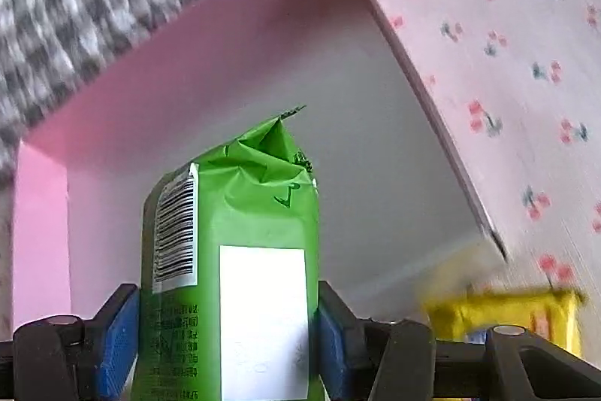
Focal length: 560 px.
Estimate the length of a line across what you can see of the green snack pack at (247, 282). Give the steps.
True span ≈ 3.9 cm
Opposite edges: (142, 286), (317, 280)
Span in pixels = √((317 − 142)² + (286 − 280)²) = 175 px
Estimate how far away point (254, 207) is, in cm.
11.9
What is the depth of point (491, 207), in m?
0.208
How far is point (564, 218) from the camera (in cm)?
18.7
